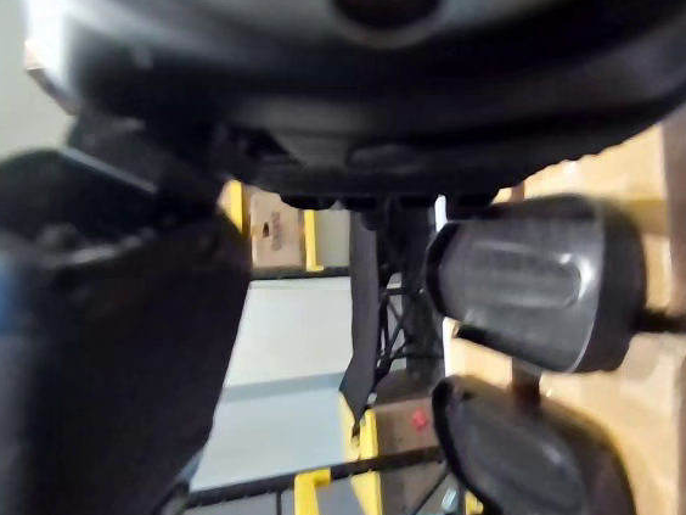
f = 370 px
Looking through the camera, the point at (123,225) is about 5.0 cm away.
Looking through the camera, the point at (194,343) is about 6.2 cm away.
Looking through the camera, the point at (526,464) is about 31.4 cm away.
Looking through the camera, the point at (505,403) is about 35.1 cm away.
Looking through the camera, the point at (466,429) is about 40.6 cm away.
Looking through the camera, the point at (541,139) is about 6.0 cm away.
